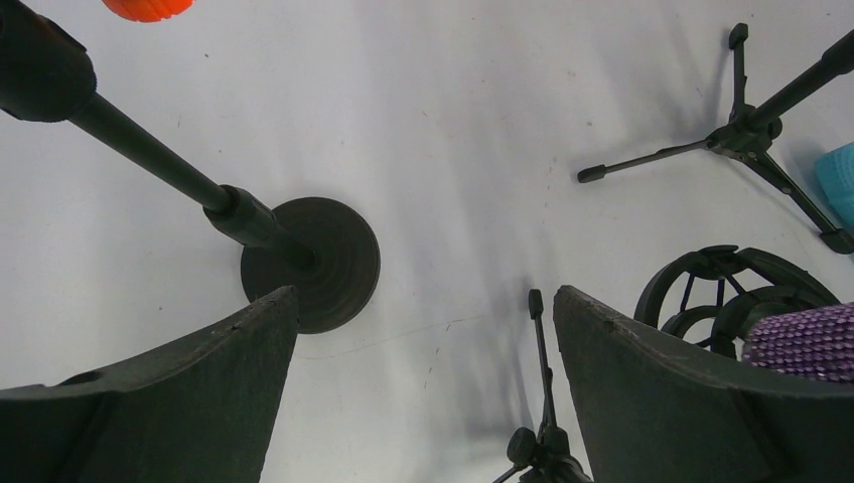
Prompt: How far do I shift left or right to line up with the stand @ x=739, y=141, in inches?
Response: 9.5 in to the right

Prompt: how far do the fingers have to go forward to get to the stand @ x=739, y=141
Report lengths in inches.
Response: ~7.6 in

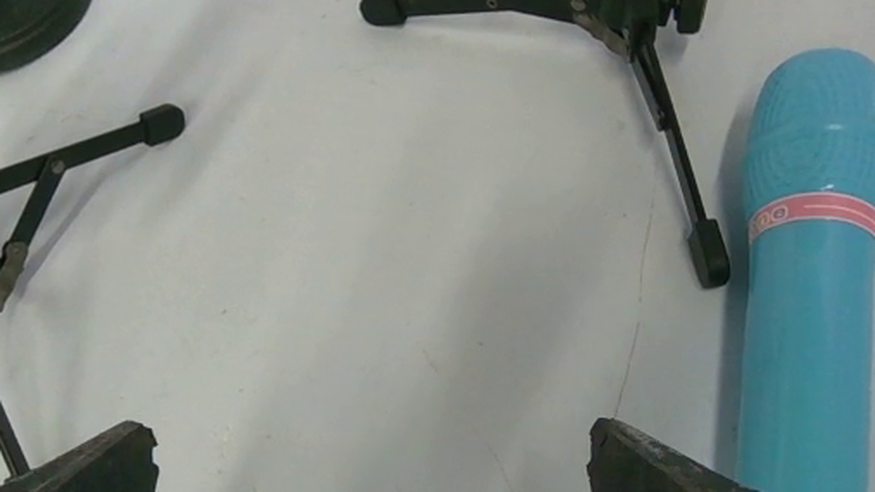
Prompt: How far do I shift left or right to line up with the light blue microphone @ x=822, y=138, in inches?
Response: 5.5 in to the right

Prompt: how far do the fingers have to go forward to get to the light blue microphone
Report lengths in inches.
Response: ~4.6 in

